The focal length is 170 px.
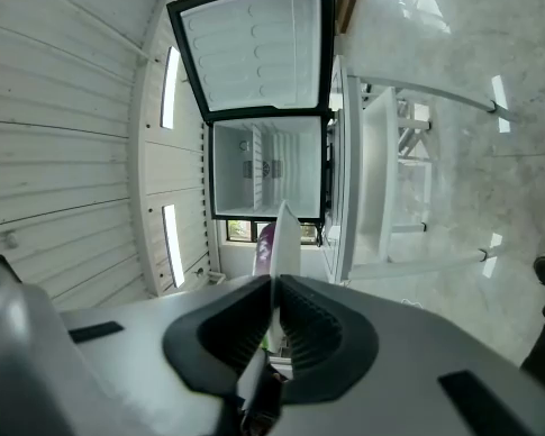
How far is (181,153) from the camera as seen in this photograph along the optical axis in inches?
103.24

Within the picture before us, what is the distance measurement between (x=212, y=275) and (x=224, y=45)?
4.219 meters

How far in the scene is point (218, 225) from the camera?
3832mm

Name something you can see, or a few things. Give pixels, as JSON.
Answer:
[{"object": "eggplant", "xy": [264, 246]}]

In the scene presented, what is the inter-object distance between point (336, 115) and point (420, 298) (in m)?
1.308

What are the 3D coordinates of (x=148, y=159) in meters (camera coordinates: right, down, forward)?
(-1.688, -0.754, 1.933)

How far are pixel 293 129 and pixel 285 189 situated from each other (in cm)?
28.3

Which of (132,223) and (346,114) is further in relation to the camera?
(132,223)

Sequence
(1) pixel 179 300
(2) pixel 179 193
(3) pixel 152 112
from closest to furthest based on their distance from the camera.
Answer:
(1) pixel 179 300, (3) pixel 152 112, (2) pixel 179 193

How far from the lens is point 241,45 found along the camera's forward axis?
32.8 centimetres

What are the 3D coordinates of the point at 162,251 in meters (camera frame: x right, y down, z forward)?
(-1.670, 0.537, 2.357)

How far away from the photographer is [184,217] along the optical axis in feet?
9.560

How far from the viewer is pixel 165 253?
2.431 meters

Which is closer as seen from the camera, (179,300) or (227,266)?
(179,300)

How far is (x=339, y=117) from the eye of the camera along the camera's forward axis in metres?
0.451

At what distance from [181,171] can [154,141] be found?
2.530 feet

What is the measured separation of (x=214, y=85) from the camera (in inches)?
17.20

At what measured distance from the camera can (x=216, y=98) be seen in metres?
0.475
